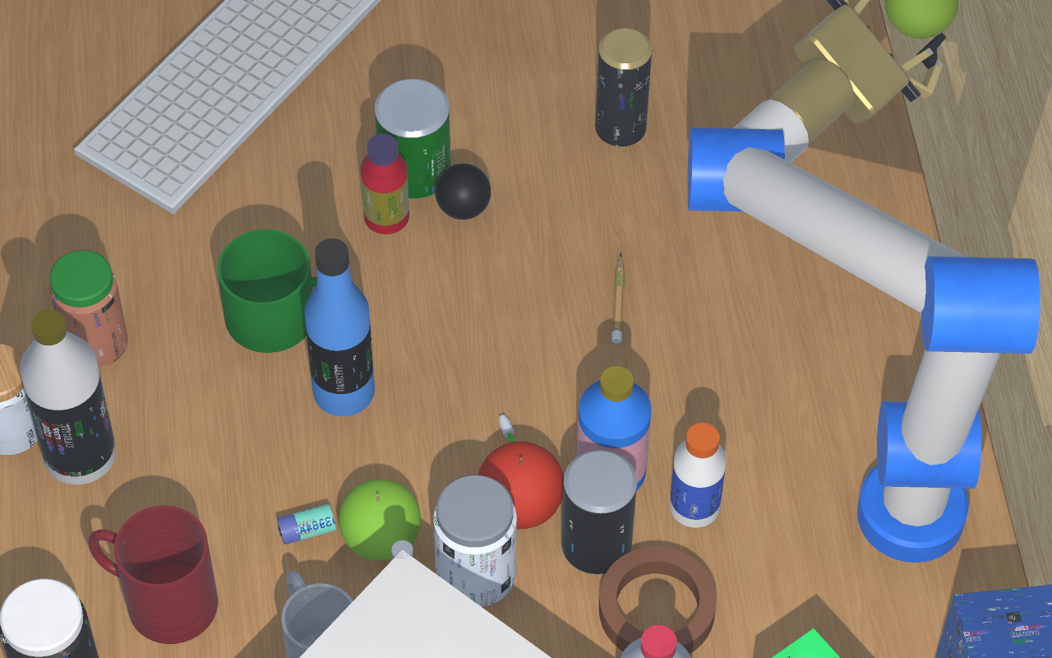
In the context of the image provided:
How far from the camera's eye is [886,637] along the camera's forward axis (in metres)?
2.500

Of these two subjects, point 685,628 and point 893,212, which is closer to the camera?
point 685,628

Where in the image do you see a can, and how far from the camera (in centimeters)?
(623, 87), 272.7 centimeters

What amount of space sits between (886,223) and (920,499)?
322 millimetres

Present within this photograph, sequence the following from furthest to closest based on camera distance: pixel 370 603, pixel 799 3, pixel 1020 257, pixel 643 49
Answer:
pixel 1020 257
pixel 799 3
pixel 643 49
pixel 370 603

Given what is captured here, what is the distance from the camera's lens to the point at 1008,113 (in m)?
3.617

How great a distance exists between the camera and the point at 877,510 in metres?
2.534

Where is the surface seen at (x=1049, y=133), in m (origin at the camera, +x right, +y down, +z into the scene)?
(0.691, -0.258, 3.598)

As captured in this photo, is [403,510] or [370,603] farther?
[403,510]

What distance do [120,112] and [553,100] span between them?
0.448 meters

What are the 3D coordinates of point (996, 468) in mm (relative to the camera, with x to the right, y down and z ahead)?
(449, 133, 2601)

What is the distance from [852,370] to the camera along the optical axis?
2.662 metres

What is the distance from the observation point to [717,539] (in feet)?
8.385

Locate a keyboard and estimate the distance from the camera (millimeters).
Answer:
[215,93], 2826 millimeters

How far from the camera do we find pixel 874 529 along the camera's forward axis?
2527mm

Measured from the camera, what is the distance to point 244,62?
2.848 metres

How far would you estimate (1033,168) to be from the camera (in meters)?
3.566

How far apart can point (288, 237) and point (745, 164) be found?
474 millimetres

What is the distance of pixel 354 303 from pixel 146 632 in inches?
13.97
